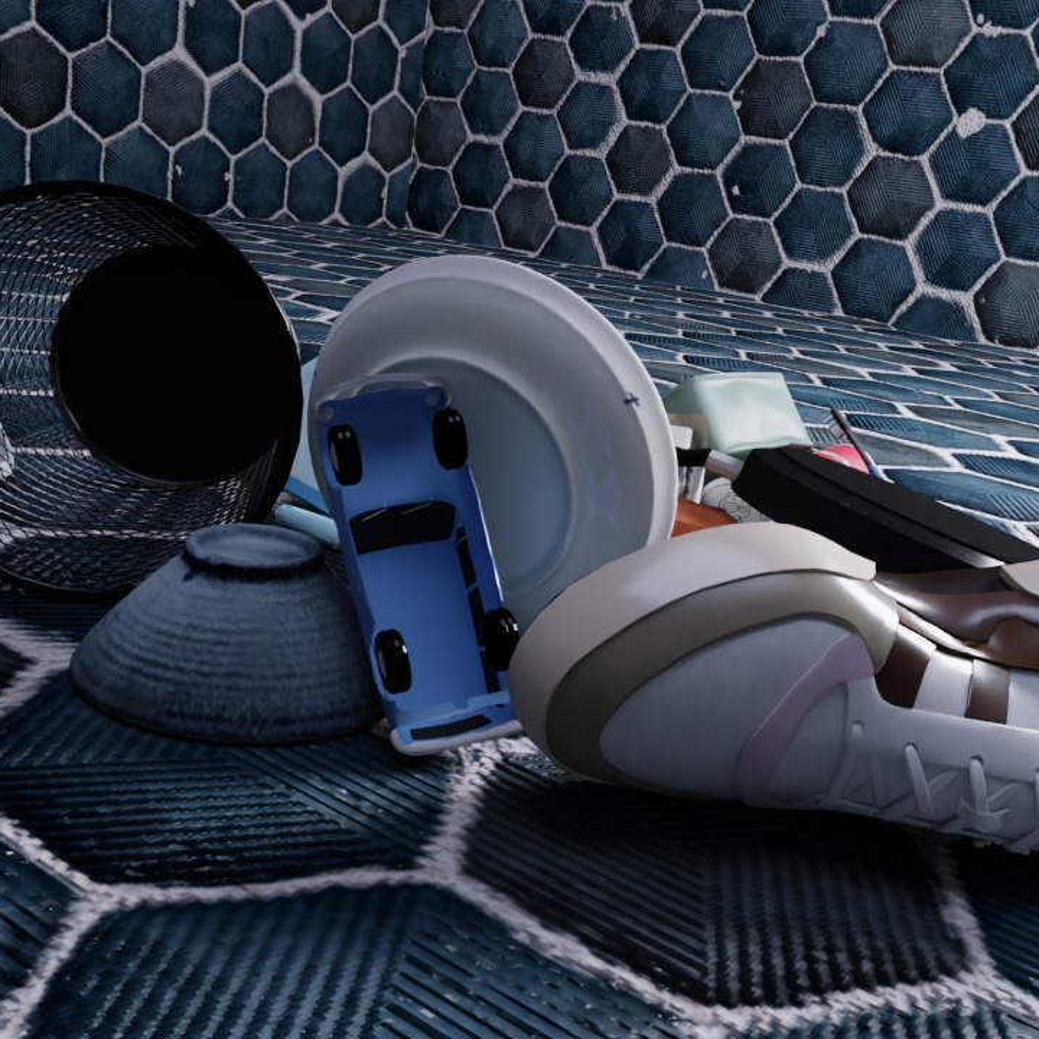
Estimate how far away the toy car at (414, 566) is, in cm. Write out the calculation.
Edge pixels: (370, 376), (467, 744)
Physical span across the view ≈ 14.9 cm
Span in pixels = sqrt((467 - 370)^2 + (744 - 376)^2) = 381 px
Focal length ≈ 1320 px
Depth = focal length * physical span / span in pixels = 1320 * 14.9 / 381 = 51.6 cm
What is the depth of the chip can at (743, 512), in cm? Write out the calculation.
Edge pixels: (699, 502), (861, 452)
Physical span across the view ≈ 11.6 cm
Span in pixels = sqrt((861 - 699)^2 + (502 - 452)^2) = 170 px
Depth = focal length * physical span / span in pixels = 1320 * 11.6 / 170 = 90.1 cm
